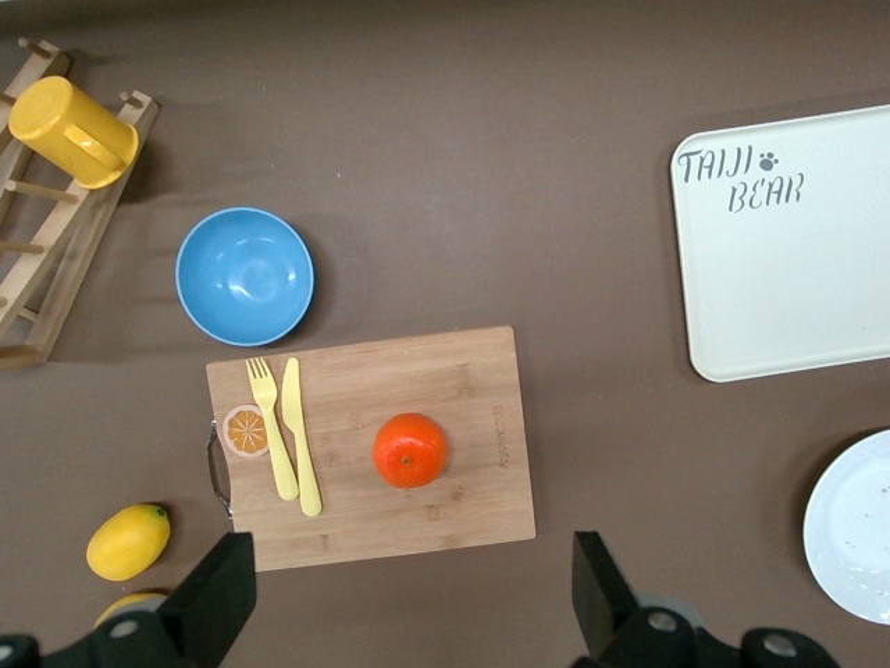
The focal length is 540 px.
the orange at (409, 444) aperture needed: 0.073 metres
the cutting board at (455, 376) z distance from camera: 0.574 metres
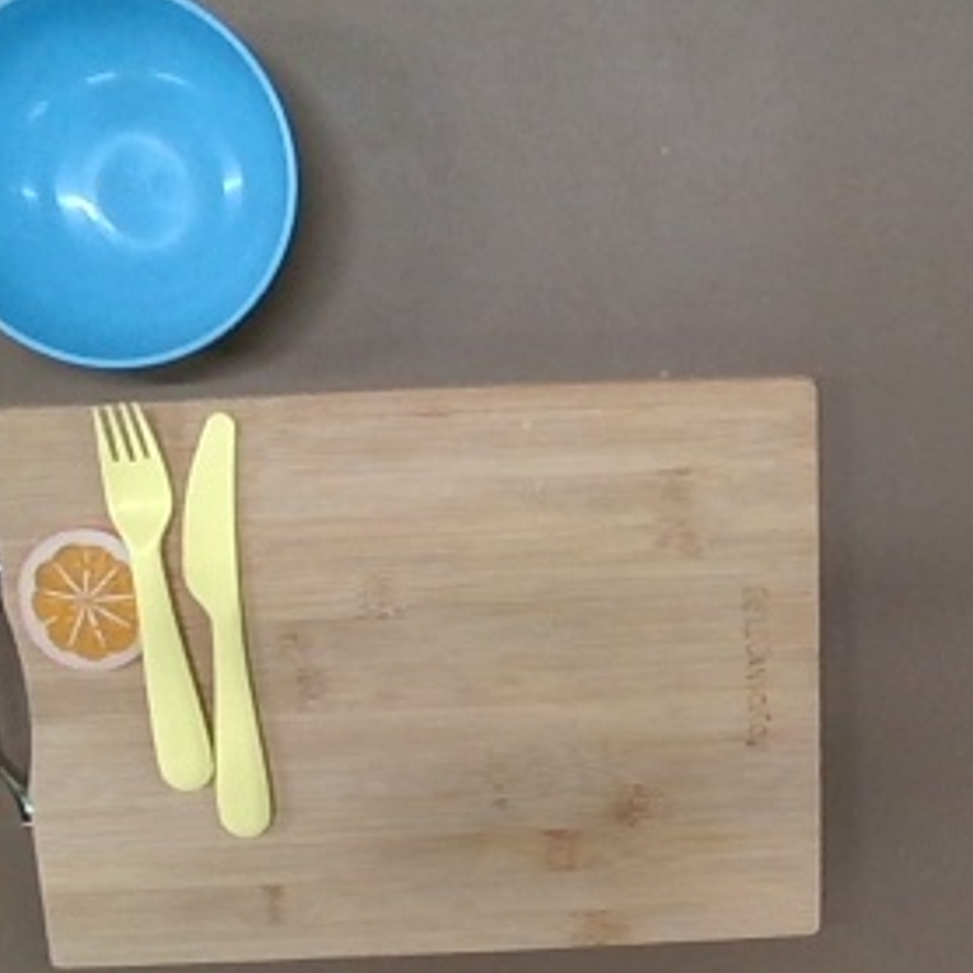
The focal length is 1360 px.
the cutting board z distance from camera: 0.550 metres
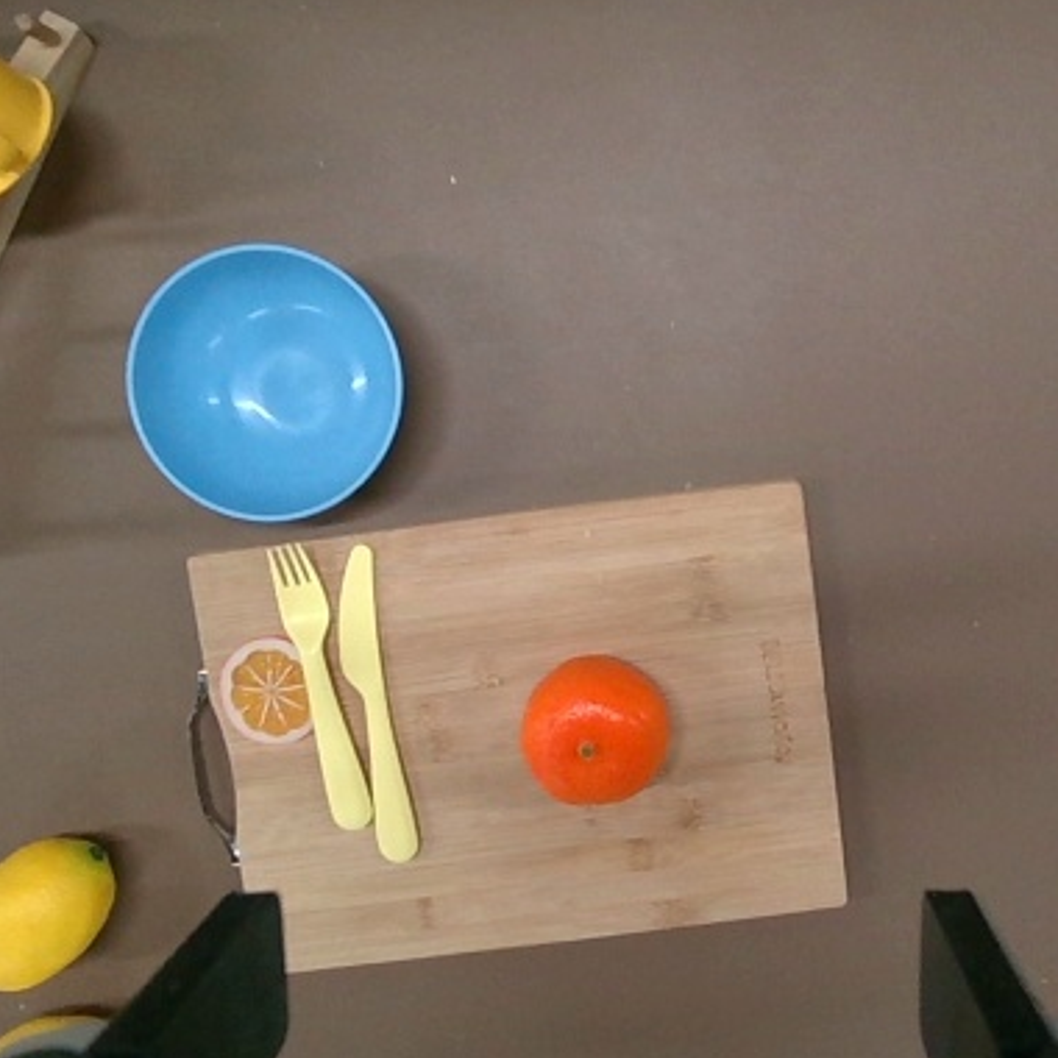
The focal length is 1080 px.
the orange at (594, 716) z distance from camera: 0.524 metres
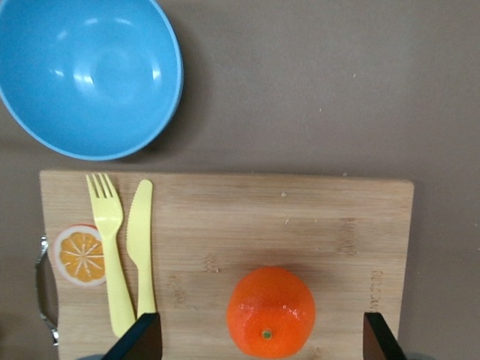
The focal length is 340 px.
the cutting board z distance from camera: 0.309 metres
